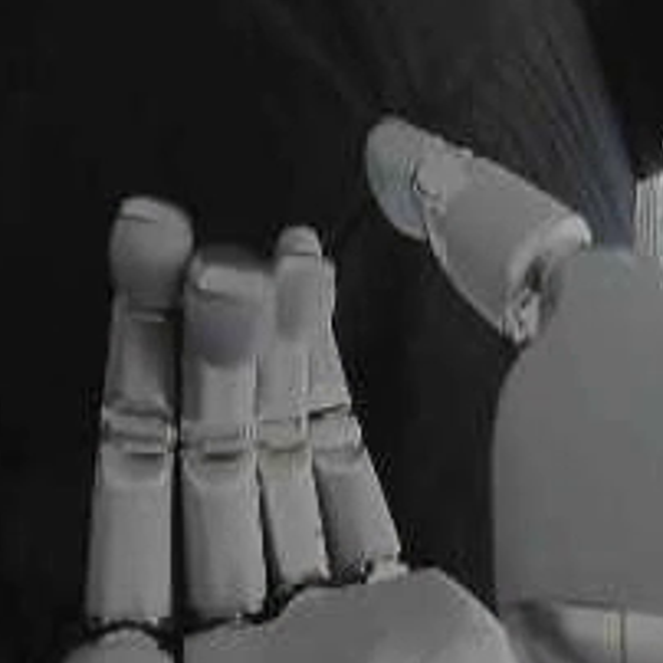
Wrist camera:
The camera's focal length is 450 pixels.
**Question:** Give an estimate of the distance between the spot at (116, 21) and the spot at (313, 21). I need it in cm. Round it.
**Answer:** approx. 33 cm

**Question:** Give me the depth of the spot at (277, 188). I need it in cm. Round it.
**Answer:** approx. 63 cm

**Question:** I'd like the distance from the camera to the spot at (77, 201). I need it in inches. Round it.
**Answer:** approx. 17 in

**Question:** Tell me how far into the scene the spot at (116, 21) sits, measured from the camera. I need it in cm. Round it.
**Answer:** approx. 46 cm

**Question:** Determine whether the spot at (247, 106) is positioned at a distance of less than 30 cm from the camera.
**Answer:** no

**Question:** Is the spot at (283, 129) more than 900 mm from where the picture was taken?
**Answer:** no

